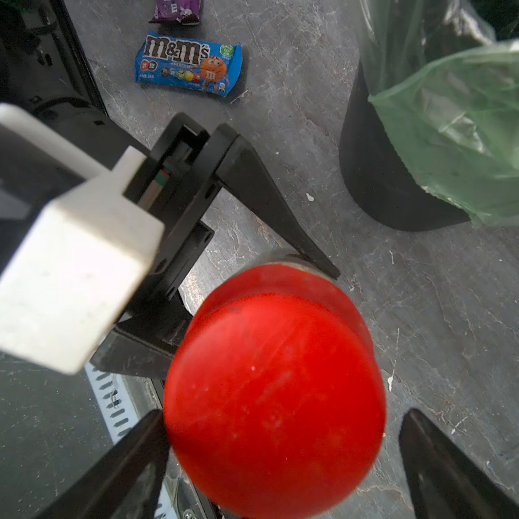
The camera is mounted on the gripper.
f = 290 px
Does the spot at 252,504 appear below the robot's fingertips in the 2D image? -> Yes.
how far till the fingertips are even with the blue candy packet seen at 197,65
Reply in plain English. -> Depth-wise, along the approach, the blue candy packet seen at 197,65 lies in front of the fingers by 34.0 cm.
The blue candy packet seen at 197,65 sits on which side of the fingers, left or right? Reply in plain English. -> The blue candy packet seen at 197,65 lies to the gripper's left.
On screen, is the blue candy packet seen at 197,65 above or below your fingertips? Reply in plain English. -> The blue candy packet seen at 197,65 appears above the fingertips in the camera image.
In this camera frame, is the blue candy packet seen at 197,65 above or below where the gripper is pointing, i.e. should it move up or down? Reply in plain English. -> In my own camera frame, to point at the blue candy packet seen at 197,65 I have to go up.
